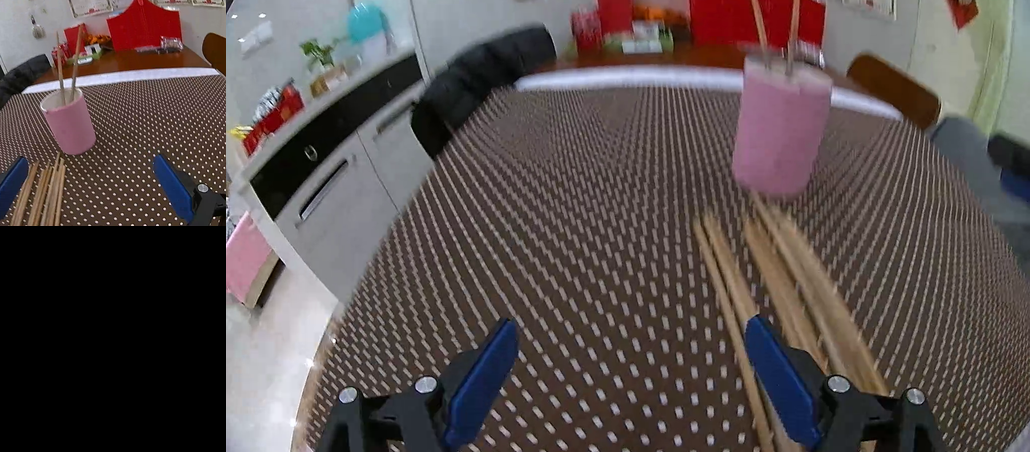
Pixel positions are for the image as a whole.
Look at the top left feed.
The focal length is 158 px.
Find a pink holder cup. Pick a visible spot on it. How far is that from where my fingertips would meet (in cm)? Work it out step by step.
Where the fingertips would meet: at (92, 155), depth ≈ 12.9 cm
Pink holder cup: at (70, 124), depth ≈ 26.7 cm
Forward = object depth − fingertip depth = 26.7 − 12.9 = 13.8 cm
Right of the fingertips ≈ -3.5 cm
Down from the fingertips ≈ -1.4 cm
Distance = √(forward² + right² + down²) = √(13.8² + (-3.5)² + (-1.4)²) = 14.3 cm
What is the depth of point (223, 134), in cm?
22.7
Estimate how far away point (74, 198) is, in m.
0.227
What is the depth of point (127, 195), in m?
0.210
